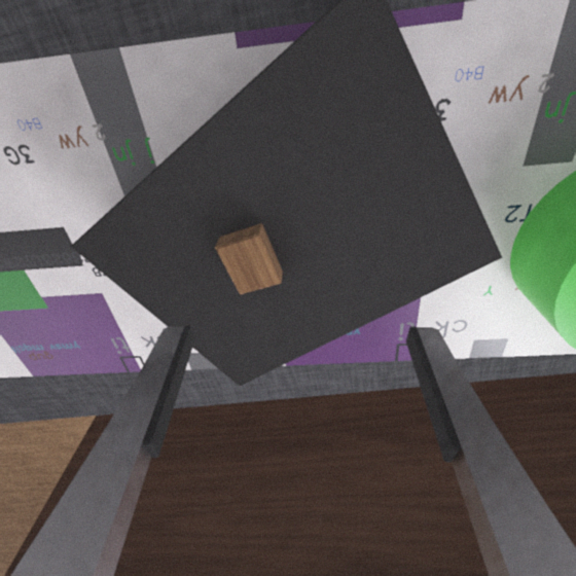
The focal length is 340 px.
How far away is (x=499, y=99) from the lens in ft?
0.553

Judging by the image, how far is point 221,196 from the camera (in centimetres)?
15.1

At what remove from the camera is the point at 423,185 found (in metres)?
0.144

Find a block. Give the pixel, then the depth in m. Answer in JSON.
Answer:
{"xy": [250, 259], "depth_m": 0.154}

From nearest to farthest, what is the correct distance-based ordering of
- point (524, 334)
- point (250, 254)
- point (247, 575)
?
point (250, 254)
point (524, 334)
point (247, 575)

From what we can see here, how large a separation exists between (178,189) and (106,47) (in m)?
0.083

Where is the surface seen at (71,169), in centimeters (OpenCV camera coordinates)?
(-12.5, -6.9, 19.7)

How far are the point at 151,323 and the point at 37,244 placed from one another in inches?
3.58

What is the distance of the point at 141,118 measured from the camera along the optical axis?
0.180 meters

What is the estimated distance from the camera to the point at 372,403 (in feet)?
2.196

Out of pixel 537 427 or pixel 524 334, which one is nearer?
pixel 524 334

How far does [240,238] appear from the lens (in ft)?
0.495

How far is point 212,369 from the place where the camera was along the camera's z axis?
291mm

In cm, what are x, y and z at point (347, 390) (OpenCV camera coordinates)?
(5.2, 9.0, 29.9)

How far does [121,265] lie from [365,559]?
0.526 m

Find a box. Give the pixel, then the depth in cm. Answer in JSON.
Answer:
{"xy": [316, 194], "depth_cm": 14.8}

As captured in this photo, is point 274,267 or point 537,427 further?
point 537,427

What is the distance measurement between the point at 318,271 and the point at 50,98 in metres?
0.165

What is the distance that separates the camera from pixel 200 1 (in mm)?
152
